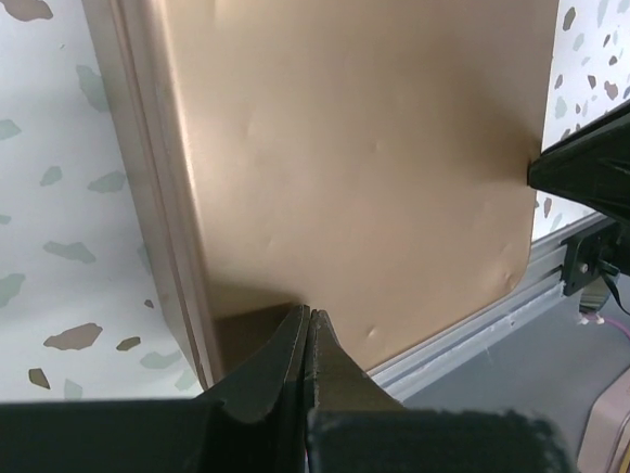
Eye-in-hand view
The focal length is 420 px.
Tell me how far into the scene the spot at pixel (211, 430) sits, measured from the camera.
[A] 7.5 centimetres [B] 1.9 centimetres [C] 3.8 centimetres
[C] 3.8 centimetres
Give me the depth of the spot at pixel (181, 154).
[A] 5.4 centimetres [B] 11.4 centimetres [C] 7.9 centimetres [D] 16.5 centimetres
[B] 11.4 centimetres
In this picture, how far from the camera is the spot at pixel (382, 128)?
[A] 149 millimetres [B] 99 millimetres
[A] 149 millimetres
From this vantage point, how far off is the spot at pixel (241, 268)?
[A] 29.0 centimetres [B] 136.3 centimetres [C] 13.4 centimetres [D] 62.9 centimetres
[C] 13.4 centimetres
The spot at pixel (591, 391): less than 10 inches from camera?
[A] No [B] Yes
[A] No
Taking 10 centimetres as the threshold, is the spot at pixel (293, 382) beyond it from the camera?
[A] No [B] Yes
[A] No
